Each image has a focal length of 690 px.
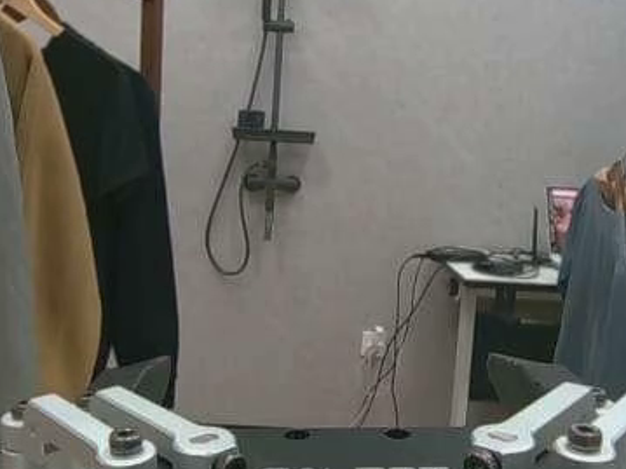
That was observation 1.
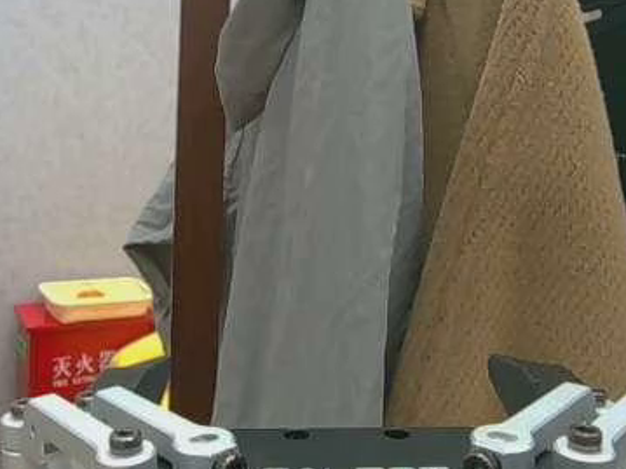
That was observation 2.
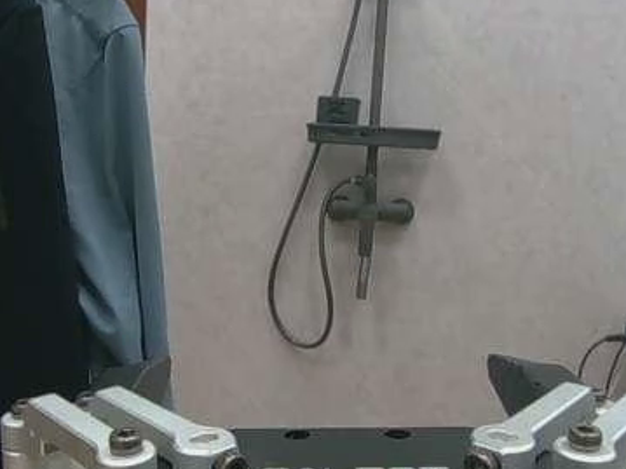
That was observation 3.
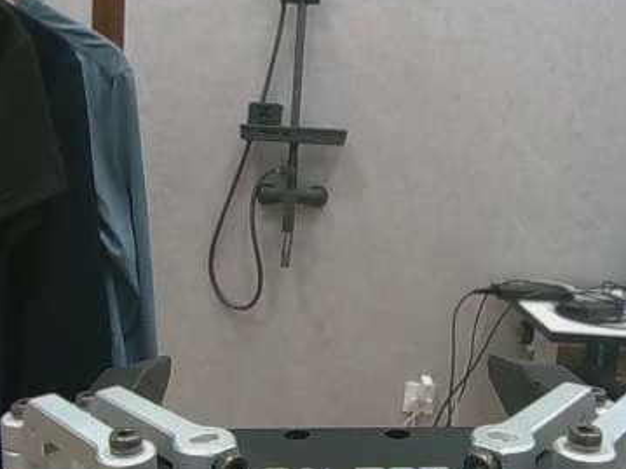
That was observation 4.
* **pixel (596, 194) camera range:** 1.90 metres
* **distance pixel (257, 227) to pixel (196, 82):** 0.44 metres
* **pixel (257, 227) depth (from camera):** 1.93 metres
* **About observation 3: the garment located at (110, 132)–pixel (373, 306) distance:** 1.16 metres
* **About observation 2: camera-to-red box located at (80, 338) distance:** 1.64 metres
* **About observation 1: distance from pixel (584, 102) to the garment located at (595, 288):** 1.05 metres
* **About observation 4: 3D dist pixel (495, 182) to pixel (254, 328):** 0.79 metres
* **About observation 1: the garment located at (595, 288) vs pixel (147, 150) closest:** Pixel (147, 150)
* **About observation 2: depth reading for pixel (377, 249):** 0.33 metres
